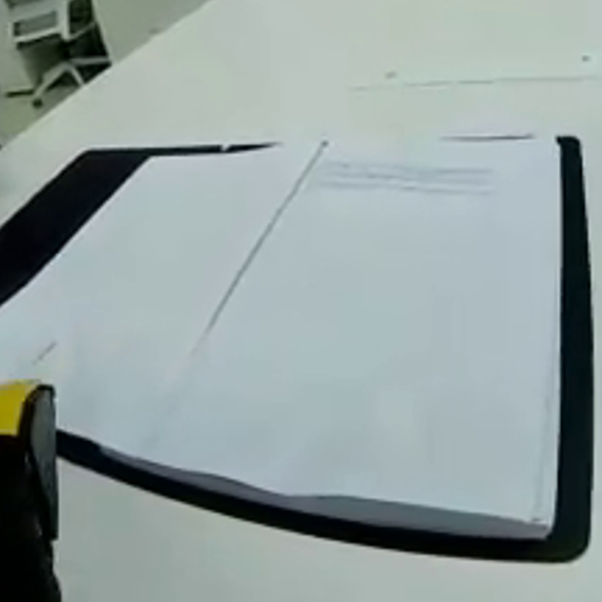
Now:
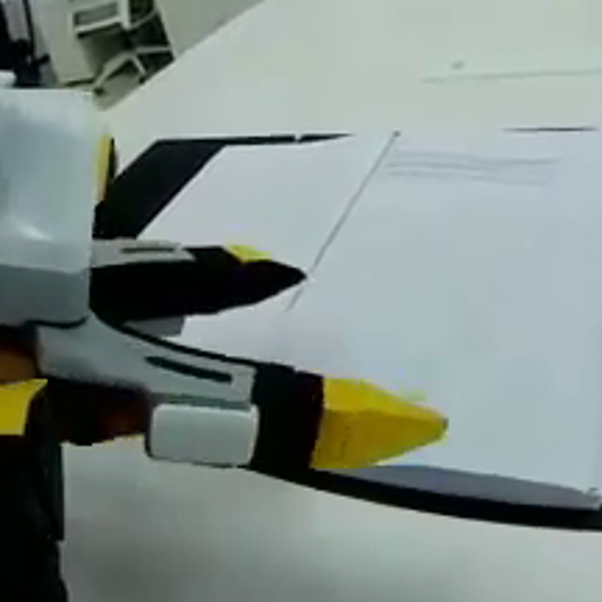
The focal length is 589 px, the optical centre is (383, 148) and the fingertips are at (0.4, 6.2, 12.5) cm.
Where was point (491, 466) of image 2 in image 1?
[429, 497]
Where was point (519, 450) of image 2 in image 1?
[459, 479]
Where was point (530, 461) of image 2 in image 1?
[470, 491]
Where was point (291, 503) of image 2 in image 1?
[220, 536]
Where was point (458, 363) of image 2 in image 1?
[393, 384]
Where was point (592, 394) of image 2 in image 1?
[533, 418]
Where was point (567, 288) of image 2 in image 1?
[504, 303]
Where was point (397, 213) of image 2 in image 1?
[326, 224]
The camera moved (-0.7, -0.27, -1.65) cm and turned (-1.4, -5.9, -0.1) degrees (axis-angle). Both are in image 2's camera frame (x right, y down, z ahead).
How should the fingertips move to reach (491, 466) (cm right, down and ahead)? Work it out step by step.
In image 1: (429, 497)
Lens distortion: too large to triangulate
Depth ~ 21.7 cm
Right of the camera ~ 4.5 cm
Down from the camera ~ 13.3 cm
From the fingertips = (right, down, depth) - fingertips = (4.5, 13.3, 21.7) - (0.4, 6.2, 12.5) = (4.1, 7.1, 9.2) cm
Is that point where the fingertips would close? no
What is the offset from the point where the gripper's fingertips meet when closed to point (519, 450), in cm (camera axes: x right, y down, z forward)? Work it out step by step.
In image 1: (459, 479)
Lens distortion: too large to triangulate
Depth ~ 22.1 cm
Right of the camera ~ 5.8 cm
Down from the camera ~ 12.8 cm
From the fingertips = (right, down, depth) - fingertips = (5.8, 12.8, 22.1) - (0.4, 6.2, 12.5) = (5.4, 6.6, 9.6) cm
Is that point where the fingertips would close? no
